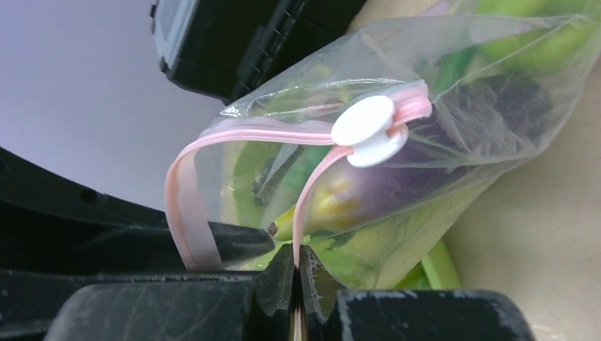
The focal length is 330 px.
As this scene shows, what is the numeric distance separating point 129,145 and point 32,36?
9.24 inches

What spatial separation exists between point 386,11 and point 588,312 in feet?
1.206

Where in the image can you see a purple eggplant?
(475,109)

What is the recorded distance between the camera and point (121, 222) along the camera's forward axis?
0.135 m

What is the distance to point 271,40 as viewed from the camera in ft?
1.326

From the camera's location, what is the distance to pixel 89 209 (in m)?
0.132

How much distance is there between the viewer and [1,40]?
0.534 m

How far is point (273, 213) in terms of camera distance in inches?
5.99

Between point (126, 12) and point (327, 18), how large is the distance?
46.2cm

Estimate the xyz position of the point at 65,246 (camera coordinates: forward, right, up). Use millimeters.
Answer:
(138, -99, -32)

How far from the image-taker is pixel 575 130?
0.260 m

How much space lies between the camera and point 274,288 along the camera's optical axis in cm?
9.0

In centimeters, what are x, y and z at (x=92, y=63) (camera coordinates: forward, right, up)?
(61.3, -39.0, 20.1)

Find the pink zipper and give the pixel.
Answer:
[241, 133]

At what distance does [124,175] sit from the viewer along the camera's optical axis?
2.116ft

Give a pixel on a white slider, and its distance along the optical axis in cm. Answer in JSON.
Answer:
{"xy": [370, 129], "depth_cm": 11.0}

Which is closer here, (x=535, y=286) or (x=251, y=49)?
(x=535, y=286)

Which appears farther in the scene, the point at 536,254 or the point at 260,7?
the point at 260,7

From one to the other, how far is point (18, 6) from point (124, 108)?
0.728 feet

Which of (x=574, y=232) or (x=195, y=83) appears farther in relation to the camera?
(x=195, y=83)
